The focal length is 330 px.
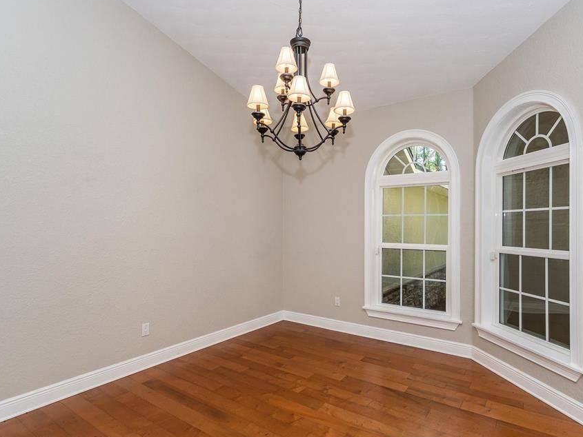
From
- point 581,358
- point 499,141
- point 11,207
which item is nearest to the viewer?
point 581,358

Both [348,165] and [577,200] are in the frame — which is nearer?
[577,200]

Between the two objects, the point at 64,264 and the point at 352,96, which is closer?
the point at 64,264

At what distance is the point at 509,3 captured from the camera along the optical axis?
7.55 feet

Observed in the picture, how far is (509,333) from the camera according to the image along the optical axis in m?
2.80

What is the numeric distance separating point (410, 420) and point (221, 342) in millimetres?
2307

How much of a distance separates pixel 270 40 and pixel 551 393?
3762 mm

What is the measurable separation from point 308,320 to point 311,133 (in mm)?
2553

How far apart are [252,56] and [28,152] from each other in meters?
2.14

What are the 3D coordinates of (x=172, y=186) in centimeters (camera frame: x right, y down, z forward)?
(-120, -32, 348)

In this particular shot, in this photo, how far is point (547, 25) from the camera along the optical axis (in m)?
2.39

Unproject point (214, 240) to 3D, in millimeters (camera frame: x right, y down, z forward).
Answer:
(-874, 262, 3902)

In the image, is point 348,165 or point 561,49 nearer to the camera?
point 561,49

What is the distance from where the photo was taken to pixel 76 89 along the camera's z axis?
2833 mm

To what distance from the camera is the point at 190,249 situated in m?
3.64

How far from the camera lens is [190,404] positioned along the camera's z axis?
2530 millimetres

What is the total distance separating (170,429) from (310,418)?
936 mm

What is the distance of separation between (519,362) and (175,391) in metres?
2.85

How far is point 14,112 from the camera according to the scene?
2.52 metres

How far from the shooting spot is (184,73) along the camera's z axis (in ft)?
12.0

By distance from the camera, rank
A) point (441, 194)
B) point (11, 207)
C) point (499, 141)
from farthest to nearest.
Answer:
1. point (441, 194)
2. point (499, 141)
3. point (11, 207)

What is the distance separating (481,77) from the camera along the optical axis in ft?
10.3

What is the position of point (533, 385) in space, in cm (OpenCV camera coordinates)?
(191, 132, 246)
